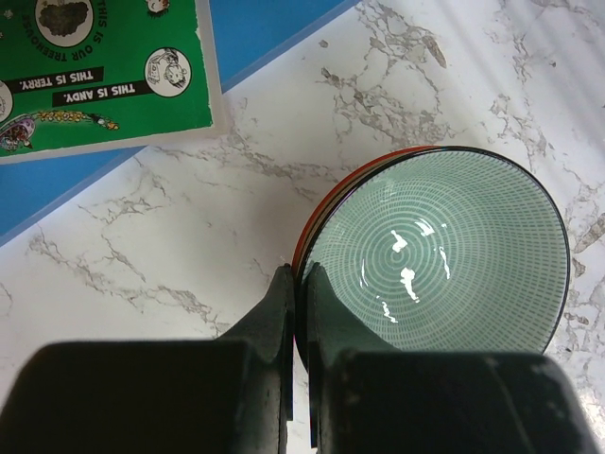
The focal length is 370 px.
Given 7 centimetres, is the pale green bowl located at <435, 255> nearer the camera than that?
No
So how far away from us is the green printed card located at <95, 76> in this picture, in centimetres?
About 17.8 centimetres.
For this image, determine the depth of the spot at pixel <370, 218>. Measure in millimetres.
Maybe 163 millimetres.
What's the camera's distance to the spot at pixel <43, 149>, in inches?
About 7.3 inches from the camera.
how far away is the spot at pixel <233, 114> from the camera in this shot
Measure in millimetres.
I'd estimate 211 millimetres.
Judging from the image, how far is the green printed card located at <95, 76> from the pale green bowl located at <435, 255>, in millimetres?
Around 186 millimetres, point to point.
